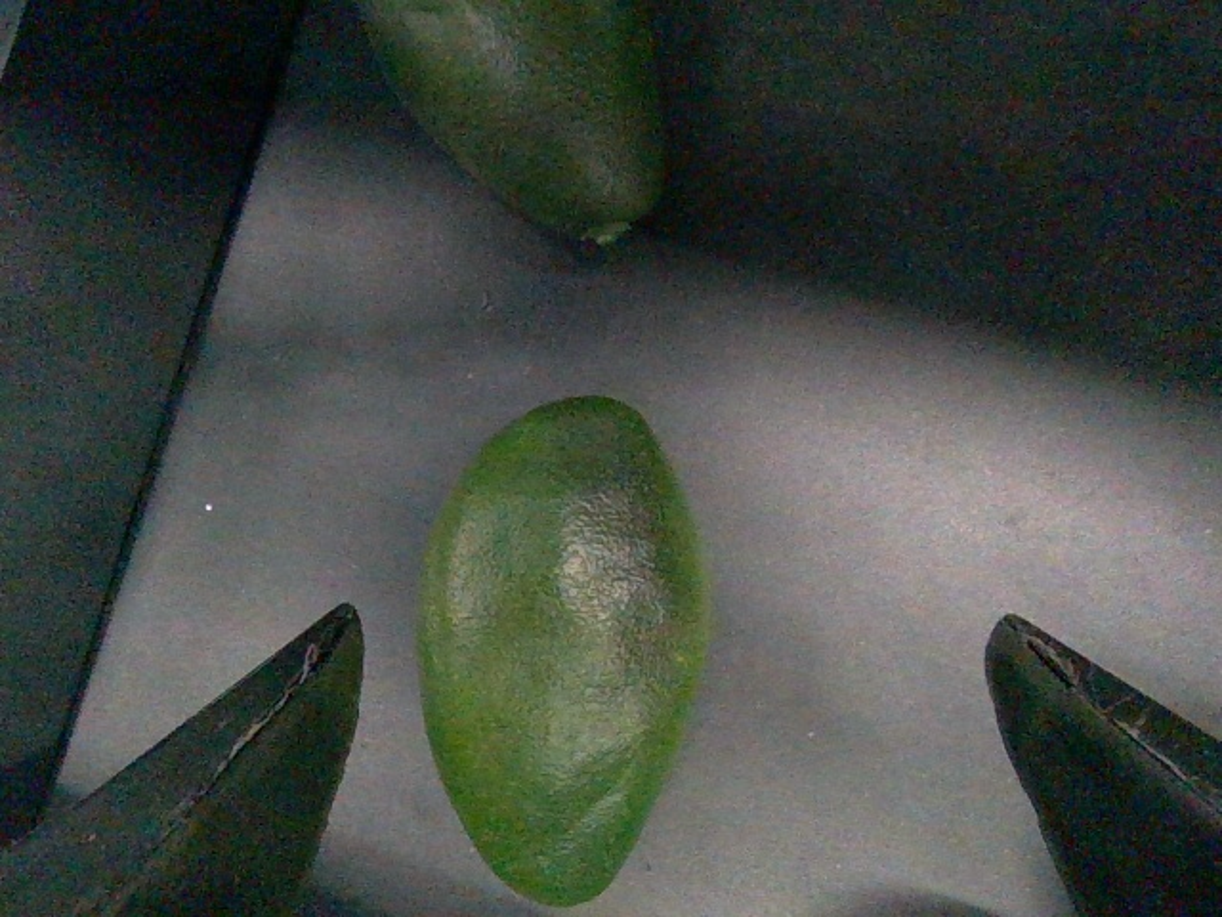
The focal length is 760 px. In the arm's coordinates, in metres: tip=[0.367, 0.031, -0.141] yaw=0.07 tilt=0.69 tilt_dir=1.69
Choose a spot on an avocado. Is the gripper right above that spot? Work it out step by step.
Avocado: pixel (564, 652)
Spot straight below the gripper: (663, 628)
Offset right in the picture ≈ -0.016 m
Offset up in the picture ≈ -0.004 m
Picture right, in the arm's axes = (cos(yaw), sin(yaw)) = (cos(0.07), sin(0.07)) = (0.998, 0.070)
Picture up, in the arm's axes = (-sin(yaw), cos(yaw)) = (-0.070, 0.998)
Move = offset right × picture right + offset up × picture up = -0.016 × (0.998, 0.070) + (-0.004) × (-0.070, 0.998) = (-0.016, -0.005) m
Target = tip + move = (0.367, 0.031) + (-0.016, -0.005) = (0.351, 0.026) m
Distance to move = √((-0.016)² + (-0.005)²) = 0.017 m
Lined up (within 0.02 m)? 0.017 < 0.02, so yes
